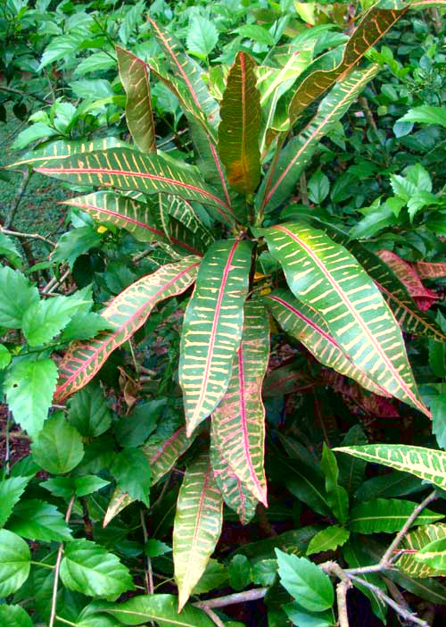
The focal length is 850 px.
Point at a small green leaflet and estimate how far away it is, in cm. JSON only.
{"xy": [30, 392], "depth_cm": 75.1}
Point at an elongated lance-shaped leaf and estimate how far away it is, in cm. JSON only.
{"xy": [245, 405], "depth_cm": 82.2}
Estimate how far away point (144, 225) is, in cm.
90.1
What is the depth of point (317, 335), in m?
0.848
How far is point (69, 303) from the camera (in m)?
0.779
